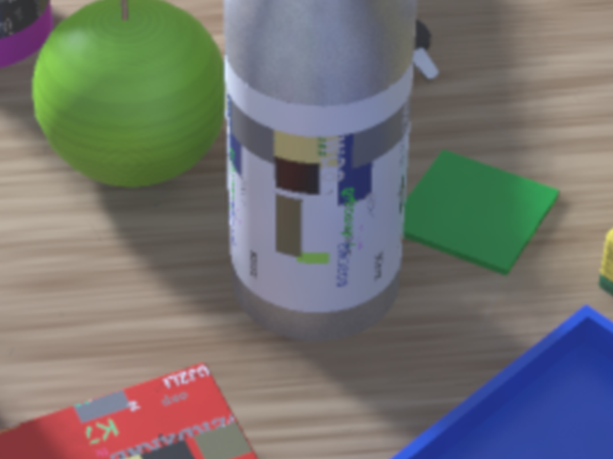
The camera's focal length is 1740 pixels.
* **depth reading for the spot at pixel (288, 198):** 57.5 centimetres
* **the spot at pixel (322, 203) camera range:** 57.4 centimetres
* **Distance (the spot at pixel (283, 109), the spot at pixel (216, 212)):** 12.7 centimetres
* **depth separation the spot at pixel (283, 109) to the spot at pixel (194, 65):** 9.3 centimetres
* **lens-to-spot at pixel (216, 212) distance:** 66.9 centimetres
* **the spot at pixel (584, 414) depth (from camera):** 59.4 centimetres
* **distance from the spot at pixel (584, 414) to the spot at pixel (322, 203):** 11.6 centimetres
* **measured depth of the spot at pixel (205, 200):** 67.3 centimetres
